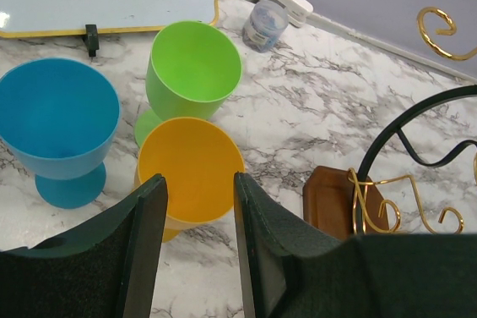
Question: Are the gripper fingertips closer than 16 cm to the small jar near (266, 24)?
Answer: no

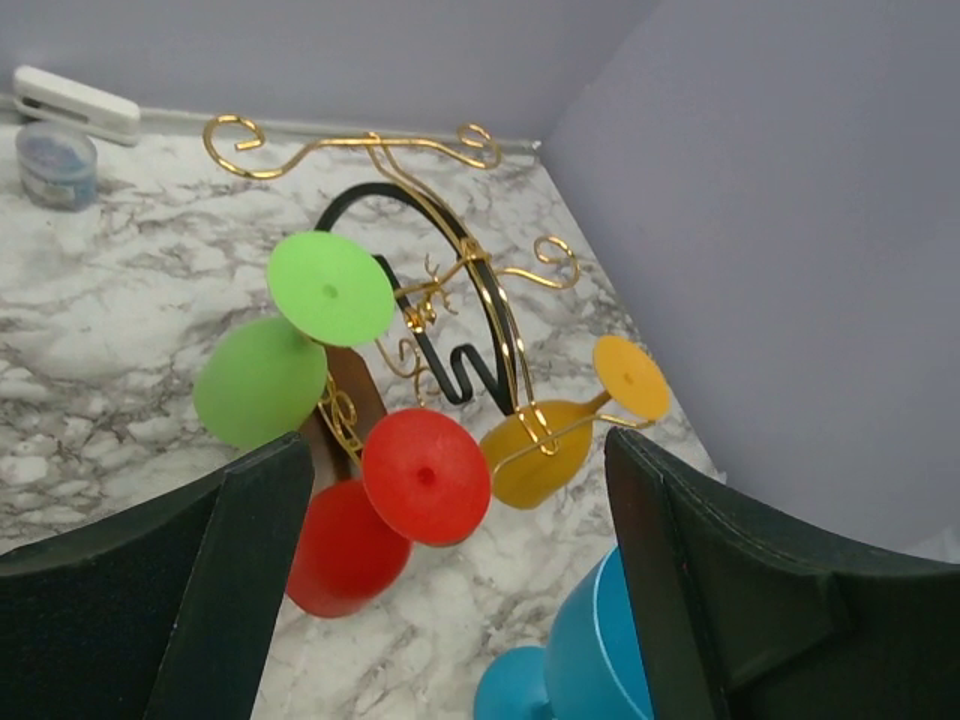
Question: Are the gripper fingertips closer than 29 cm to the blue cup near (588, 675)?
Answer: yes

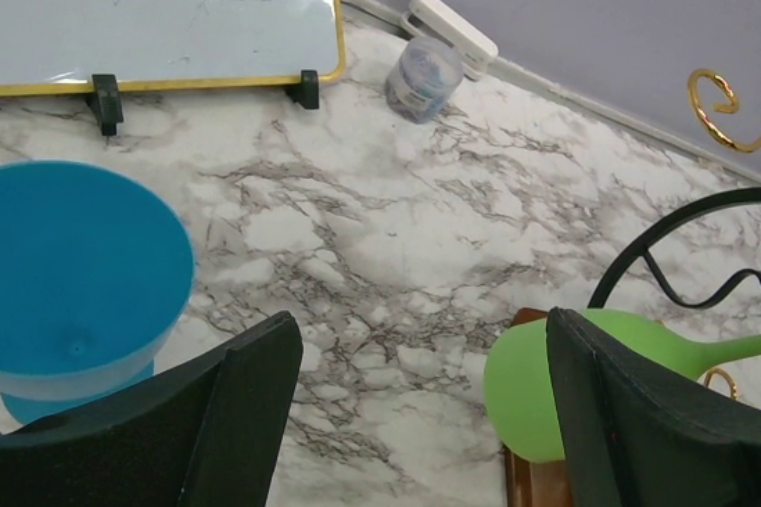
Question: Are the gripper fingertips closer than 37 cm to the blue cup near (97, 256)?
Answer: yes

